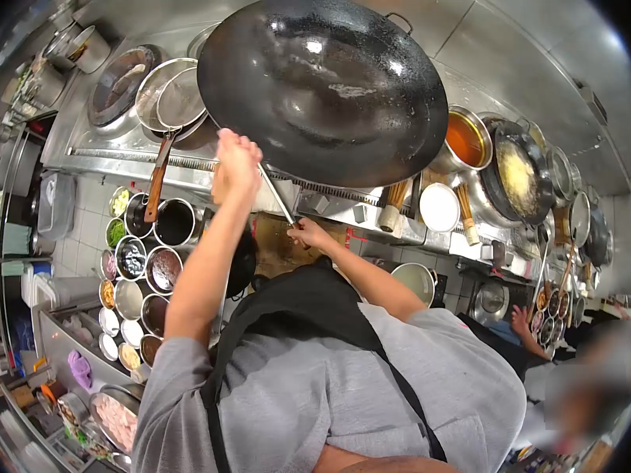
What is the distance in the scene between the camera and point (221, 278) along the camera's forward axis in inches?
14.85

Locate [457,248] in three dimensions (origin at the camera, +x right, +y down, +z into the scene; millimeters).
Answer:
(557, 44, 833)

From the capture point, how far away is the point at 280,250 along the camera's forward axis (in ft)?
5.55

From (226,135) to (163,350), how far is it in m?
0.38

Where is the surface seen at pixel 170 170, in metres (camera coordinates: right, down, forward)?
(-0.547, -0.255, 0.782)

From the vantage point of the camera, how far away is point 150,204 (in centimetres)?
55.7

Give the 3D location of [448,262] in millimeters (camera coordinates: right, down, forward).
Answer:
(1028, 196, 1663)

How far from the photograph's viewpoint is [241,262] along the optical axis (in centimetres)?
141.5

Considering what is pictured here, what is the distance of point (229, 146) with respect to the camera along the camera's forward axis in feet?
1.30

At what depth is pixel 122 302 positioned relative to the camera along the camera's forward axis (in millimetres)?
663

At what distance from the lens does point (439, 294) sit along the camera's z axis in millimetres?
1648

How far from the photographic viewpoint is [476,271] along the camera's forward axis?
5.023ft

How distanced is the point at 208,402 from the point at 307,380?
0.321 feet

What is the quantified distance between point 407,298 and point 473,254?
24.08 inches

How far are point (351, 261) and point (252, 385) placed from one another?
394 millimetres

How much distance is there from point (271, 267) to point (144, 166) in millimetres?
995

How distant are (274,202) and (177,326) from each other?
512mm

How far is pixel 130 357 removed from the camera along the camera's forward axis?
65.5cm
